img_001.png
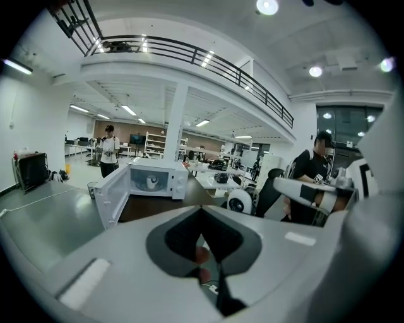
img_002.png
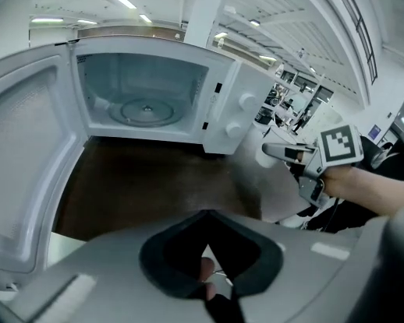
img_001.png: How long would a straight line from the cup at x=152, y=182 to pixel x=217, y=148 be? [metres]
The distance is about 5.46 meters.
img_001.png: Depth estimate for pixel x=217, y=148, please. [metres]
Its depth is about 5.86 meters.
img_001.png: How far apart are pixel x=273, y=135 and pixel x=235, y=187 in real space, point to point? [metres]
The distance is about 3.74 meters.
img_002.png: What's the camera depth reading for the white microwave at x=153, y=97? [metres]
Around 0.41 meters.
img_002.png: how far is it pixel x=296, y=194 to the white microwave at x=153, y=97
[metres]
~0.63 meters
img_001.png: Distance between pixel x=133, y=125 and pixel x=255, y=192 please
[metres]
It's about 6.58 meters.
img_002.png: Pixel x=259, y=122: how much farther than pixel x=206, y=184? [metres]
by 1.59 meters
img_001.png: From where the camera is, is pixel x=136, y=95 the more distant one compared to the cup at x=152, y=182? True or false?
true
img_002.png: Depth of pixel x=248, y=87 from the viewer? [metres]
0.20 meters, roughly.
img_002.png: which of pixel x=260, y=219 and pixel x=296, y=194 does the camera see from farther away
It would be pixel x=296, y=194.
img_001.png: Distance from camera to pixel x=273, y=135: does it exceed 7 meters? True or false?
false
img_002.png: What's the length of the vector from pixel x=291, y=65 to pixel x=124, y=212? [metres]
Approximately 2.77 meters.
